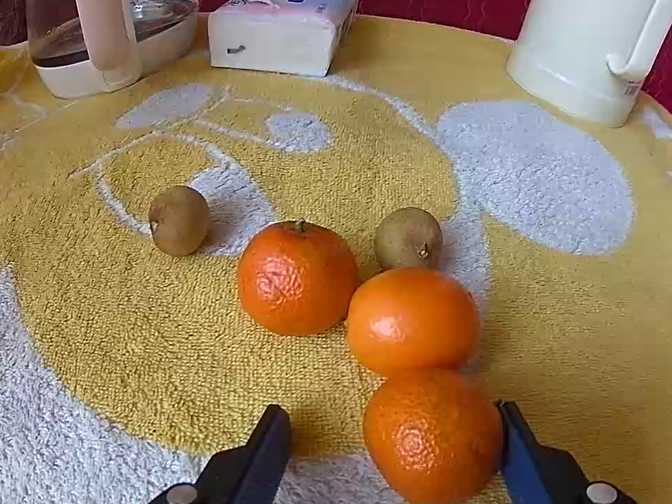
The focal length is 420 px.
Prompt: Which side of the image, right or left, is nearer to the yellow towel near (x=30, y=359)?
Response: Left

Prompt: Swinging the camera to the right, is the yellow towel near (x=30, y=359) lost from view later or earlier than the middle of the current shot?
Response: Earlier

